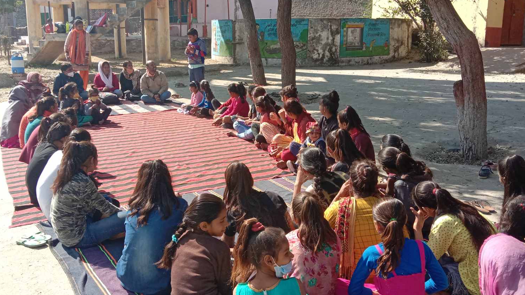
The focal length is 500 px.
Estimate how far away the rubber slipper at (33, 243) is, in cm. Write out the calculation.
Edges: (16, 242), (47, 243)
Physical size parallel to the image plane ≈ 26.1 cm
Size in the image = √((47 - 16)² + (243 - 242)²) = 31 px
Distance = focal length × physical size / size in the image = 500 × 26.1 / 31 = 421.0 cm
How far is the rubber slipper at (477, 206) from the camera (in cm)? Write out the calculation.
Edges: (464, 201), (494, 210)
Physical size parallel to the image plane ≈ 30.0 cm
Size in the image = √((494 - 464)² + (210 - 201)²) = 31 px
Distance = focal length × physical size / size in the image = 500 × 30.0 / 31 = 483.9 cm
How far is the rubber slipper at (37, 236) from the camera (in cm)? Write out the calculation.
Edges: (21, 236), (51, 237)
Physical size parallel to the image plane ≈ 25.6 cm
Size in the image = √((51 - 21)² + (237 - 236)²) = 30 px
Distance = focal length × physical size / size in the image = 500 × 25.6 / 30 = 426.7 cm
